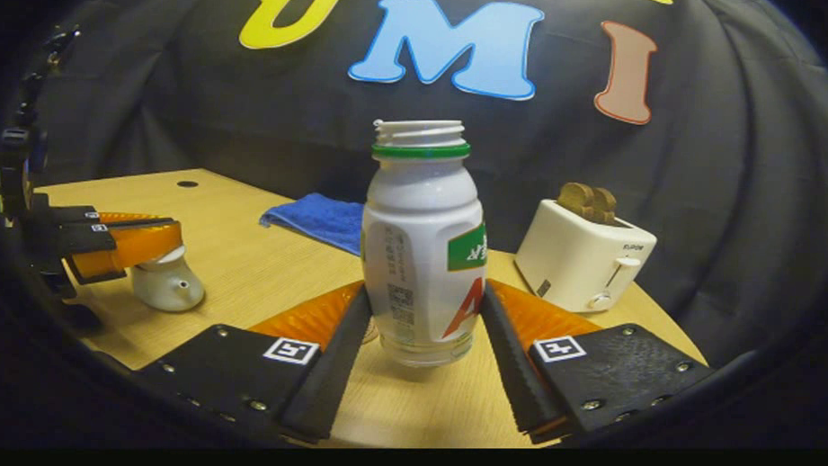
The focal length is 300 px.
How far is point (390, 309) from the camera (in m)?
0.124
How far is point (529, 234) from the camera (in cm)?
45.7
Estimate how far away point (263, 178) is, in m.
0.678
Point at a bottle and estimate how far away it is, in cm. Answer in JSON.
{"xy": [423, 226], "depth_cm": 10.4}
